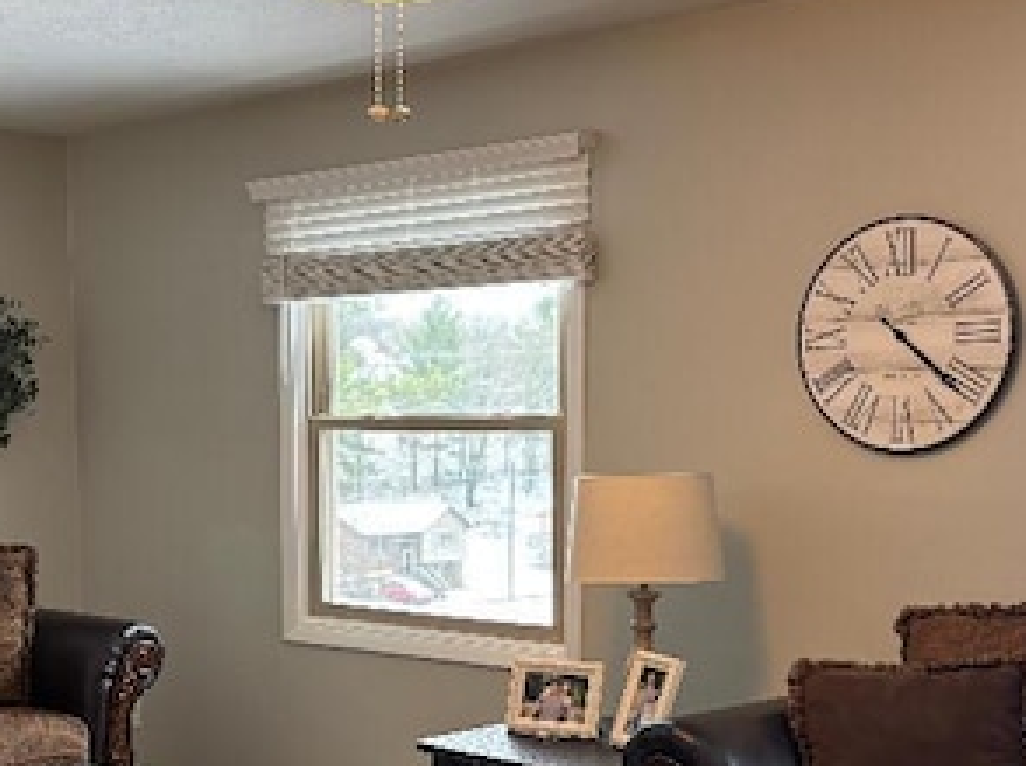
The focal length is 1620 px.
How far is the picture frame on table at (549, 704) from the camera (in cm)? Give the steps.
Endpoints: (506, 699), (603, 699)
Physical span: about 24.6 cm
Apparent span = 603 - 506 = 97 px
Distance from the camera = focal length * physical span / apparent span = 1620 * 24.6 / 97 = 410.8 cm
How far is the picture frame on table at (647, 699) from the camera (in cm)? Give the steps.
Endpoints: (650, 650), (622, 747)
Physical span: about 25.2 cm
Apparent span = sqrt((650 - 622)^2 + (747 - 650)^2) = 101 px
Distance from the camera = focal length * physical span / apparent span = 1620 * 25.2 / 101 = 404.2 cm
